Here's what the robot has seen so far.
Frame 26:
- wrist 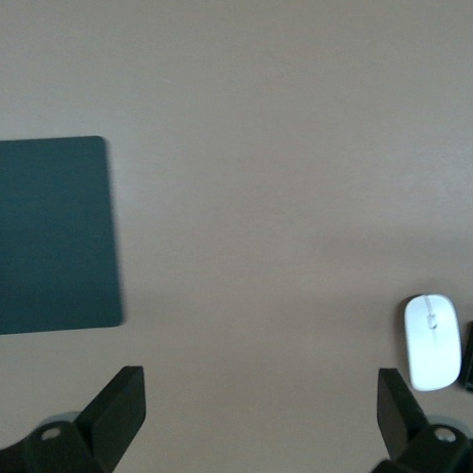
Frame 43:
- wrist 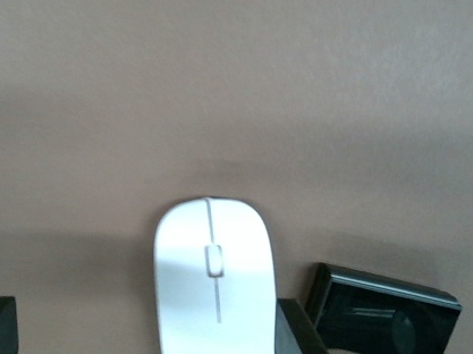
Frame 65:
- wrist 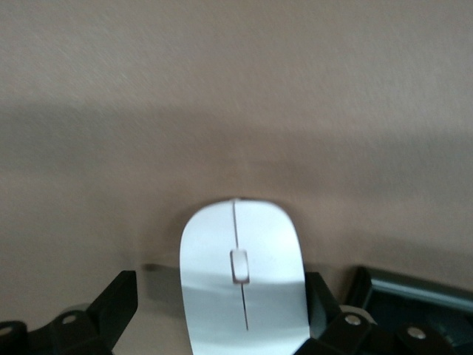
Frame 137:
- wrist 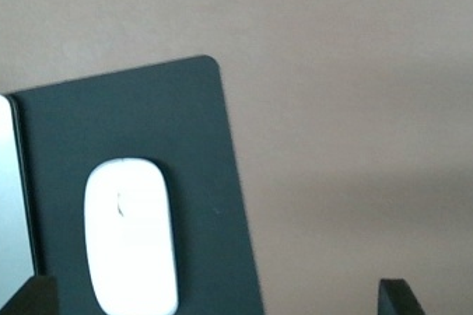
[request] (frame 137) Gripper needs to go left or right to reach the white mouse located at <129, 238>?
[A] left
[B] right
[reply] A
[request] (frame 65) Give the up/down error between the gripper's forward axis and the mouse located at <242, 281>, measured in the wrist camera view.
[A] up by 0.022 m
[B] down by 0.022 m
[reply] A
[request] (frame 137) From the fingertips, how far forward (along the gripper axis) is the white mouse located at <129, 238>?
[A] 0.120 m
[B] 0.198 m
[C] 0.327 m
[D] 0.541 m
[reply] B
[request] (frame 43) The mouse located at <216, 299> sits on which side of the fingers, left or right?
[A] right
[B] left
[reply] A
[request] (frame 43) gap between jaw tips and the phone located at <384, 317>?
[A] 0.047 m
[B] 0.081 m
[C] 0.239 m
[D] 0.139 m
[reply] D
